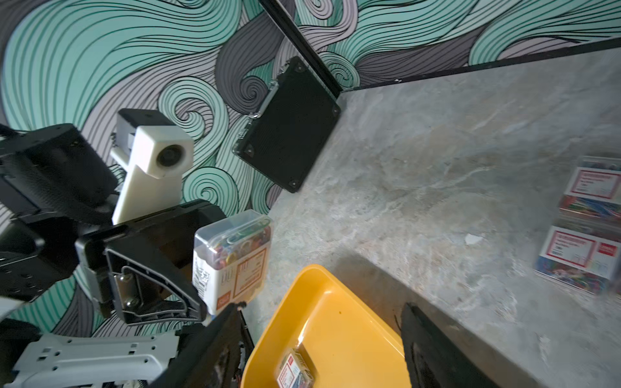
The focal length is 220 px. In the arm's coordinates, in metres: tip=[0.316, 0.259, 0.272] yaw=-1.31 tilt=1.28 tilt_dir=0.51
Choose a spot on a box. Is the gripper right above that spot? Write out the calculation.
Box: pixel (231, 243)
Where the gripper would land: (464, 368)
Gap right in the picture ≈ -0.048 m
Gap up in the picture ≈ 0.041 m
Picture right, in the arm's axes = (cos(yaw), sin(yaw)) = (cos(-1.31), sin(-1.31)) = (0.258, -0.966)
Picture up, in the arm's axes = (-sin(yaw), cos(yaw)) = (0.966, 0.258)
Move = gap right * picture right + gap up * picture up = -0.048 * (0.258, -0.966) + 0.041 * (0.966, 0.258) = (0.027, 0.057) m
Goal = tip + move = (0.316, 0.259) + (0.027, 0.057) = (0.343, 0.316) m
Length of the move = sqrt(0.027^2 + 0.057^2) = 0.063 m
Lined up (within 0.02 m)? 0.063 >= 0.02, so no
